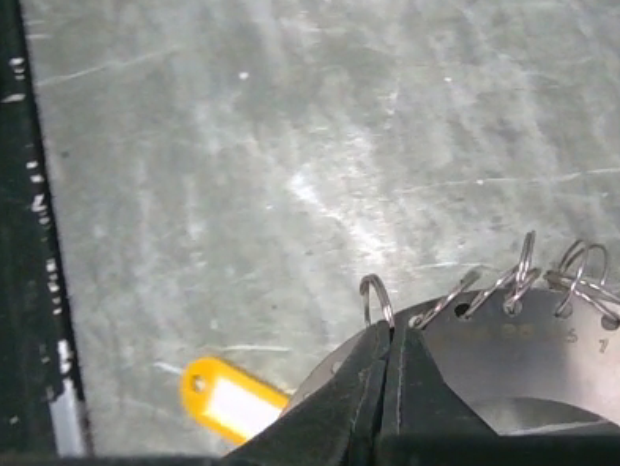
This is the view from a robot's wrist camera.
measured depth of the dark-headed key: no dark-headed key visible
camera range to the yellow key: 0.22 metres
